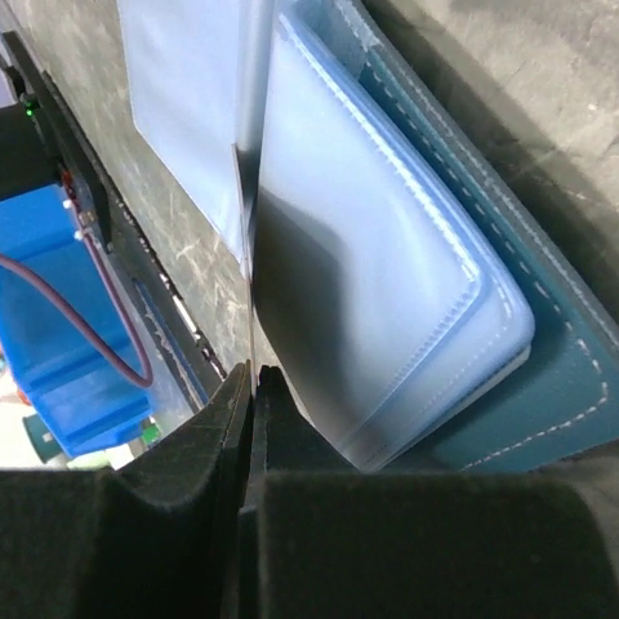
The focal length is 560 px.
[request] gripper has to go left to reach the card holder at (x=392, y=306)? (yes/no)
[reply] No
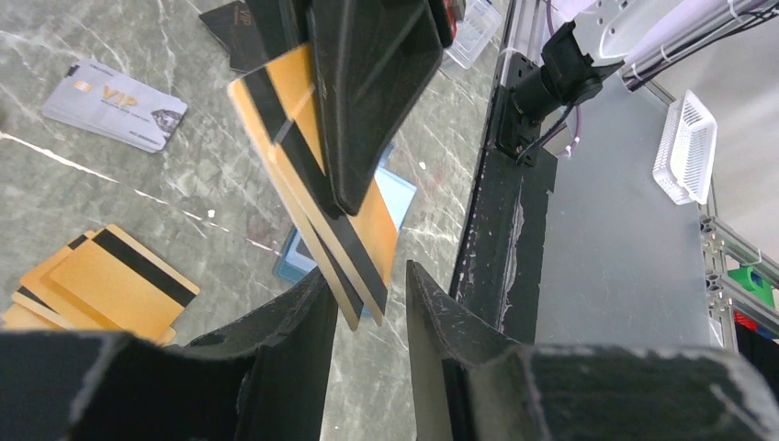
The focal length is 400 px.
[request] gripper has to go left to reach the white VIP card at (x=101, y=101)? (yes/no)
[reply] Yes
